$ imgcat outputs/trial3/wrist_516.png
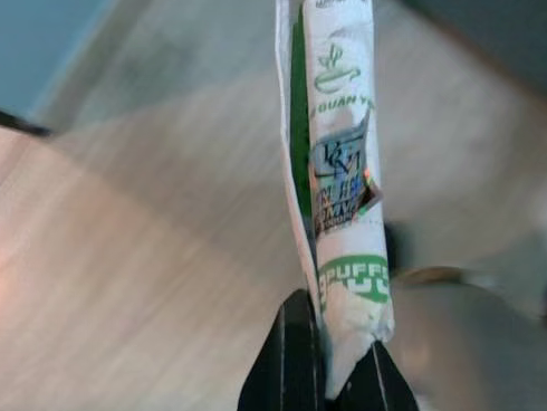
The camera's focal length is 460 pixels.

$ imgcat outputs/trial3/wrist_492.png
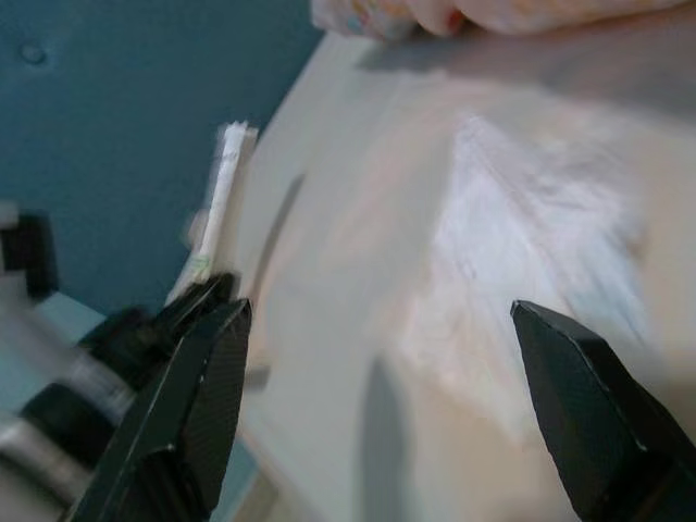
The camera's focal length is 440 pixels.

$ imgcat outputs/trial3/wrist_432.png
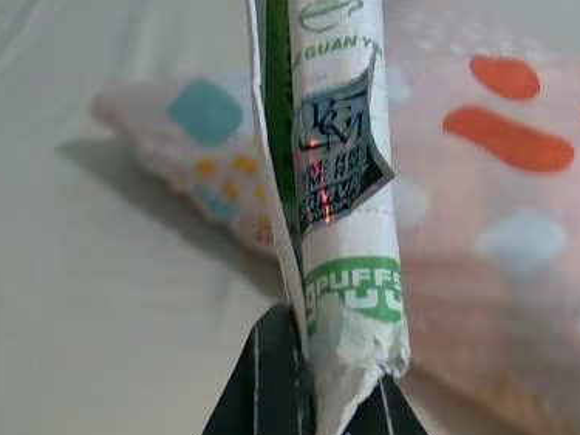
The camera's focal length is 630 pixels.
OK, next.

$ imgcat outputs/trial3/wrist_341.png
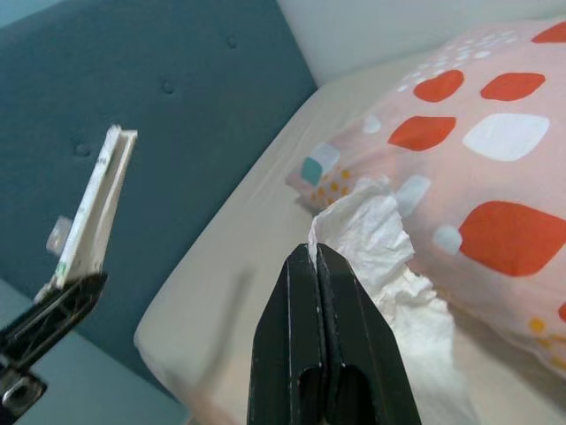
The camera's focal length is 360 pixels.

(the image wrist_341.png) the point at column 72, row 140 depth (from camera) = 0.622 metres
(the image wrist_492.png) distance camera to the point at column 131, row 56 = 0.577 metres
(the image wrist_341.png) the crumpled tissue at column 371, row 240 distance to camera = 0.139 metres
